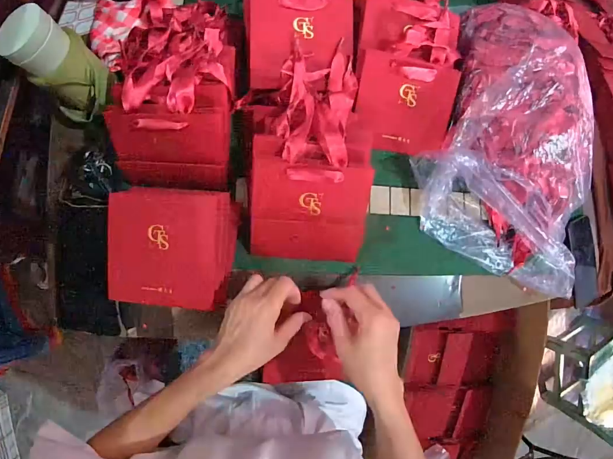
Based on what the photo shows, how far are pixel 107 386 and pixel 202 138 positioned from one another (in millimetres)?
585

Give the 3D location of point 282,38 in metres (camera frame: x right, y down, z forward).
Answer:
(-0.026, -0.257, 0.430)

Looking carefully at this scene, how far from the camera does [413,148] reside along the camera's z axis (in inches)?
19.74

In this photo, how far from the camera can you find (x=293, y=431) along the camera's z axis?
1.474 ft

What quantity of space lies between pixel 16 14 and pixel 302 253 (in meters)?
0.46

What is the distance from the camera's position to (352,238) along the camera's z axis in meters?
0.45

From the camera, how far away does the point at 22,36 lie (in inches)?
9.21

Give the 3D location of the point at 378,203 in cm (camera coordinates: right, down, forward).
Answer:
(10.1, -3.6, 49.0)

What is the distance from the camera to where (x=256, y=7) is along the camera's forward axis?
41.0 cm

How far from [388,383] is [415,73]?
38.1 centimetres

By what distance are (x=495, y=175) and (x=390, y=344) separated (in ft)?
0.79

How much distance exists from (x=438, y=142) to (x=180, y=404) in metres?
0.48

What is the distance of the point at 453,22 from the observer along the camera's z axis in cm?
40.8

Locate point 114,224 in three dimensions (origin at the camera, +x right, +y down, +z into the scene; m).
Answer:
(-0.234, -0.006, 0.394)

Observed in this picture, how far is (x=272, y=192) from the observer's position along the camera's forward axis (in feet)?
1.36

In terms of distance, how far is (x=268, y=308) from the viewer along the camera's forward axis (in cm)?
37.5

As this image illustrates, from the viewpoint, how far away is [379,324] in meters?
0.35

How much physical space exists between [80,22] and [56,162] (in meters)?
0.26
